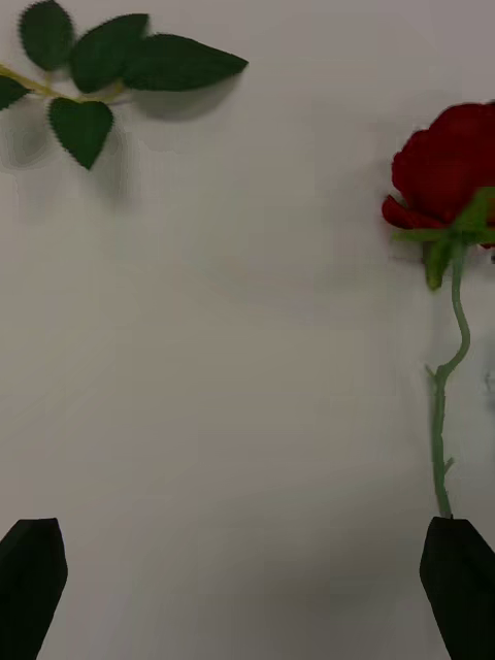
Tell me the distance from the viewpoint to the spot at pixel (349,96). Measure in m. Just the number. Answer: 0.254
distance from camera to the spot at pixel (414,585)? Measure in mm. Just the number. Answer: 250
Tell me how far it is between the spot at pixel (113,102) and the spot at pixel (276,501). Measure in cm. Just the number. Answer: 25.5
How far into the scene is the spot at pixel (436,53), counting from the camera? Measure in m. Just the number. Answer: 0.262
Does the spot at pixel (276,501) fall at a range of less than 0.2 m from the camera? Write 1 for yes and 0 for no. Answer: 0
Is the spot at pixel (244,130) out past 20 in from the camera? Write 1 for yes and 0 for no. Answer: 0
